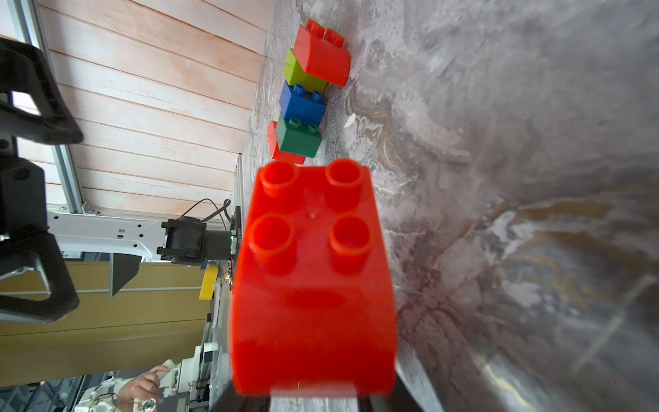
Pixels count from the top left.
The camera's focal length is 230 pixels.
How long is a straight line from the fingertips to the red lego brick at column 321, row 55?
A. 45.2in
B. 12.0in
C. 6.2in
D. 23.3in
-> C
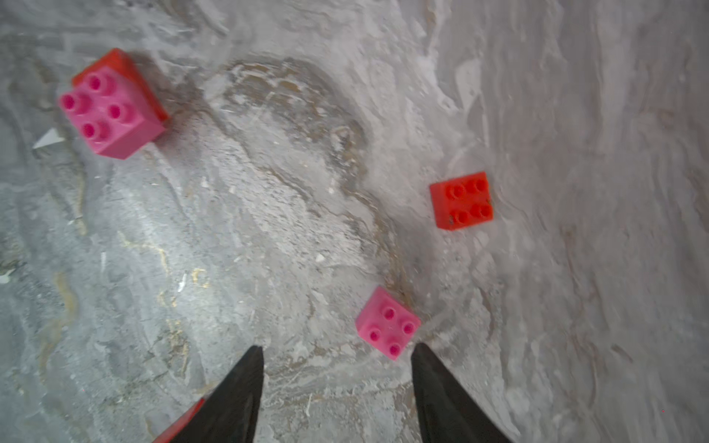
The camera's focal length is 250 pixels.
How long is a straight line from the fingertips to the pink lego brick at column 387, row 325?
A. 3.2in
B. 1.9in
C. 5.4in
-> A
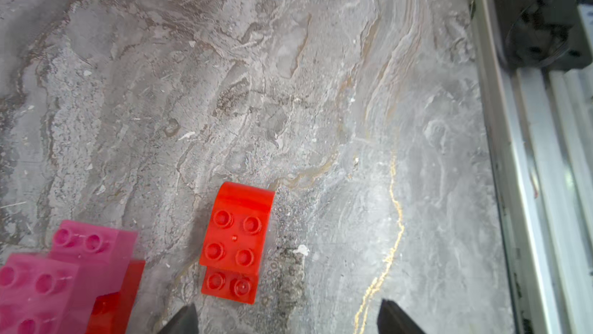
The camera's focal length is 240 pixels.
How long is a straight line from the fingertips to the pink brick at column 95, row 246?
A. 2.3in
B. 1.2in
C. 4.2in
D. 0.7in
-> C
